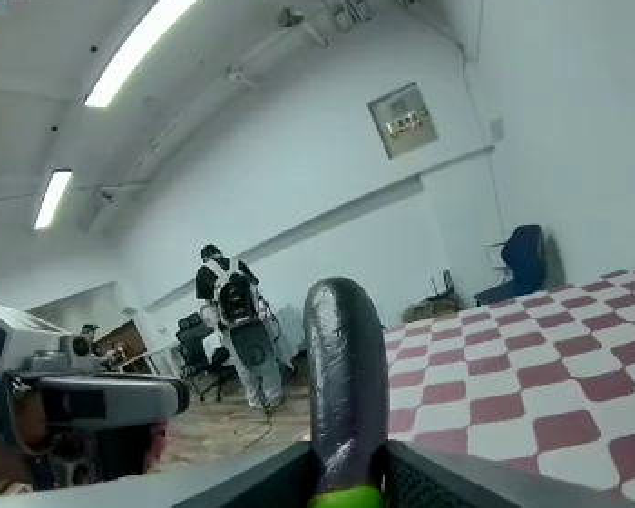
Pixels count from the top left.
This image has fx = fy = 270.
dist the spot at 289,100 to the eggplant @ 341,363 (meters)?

3.052 meters.

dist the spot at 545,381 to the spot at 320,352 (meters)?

0.456 meters.

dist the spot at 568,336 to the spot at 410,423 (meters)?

0.375 meters.

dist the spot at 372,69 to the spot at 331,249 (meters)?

1.755 meters.

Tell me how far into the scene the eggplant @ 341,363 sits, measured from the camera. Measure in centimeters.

9.7 centimeters.

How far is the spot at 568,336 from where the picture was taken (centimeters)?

40.0 centimeters.

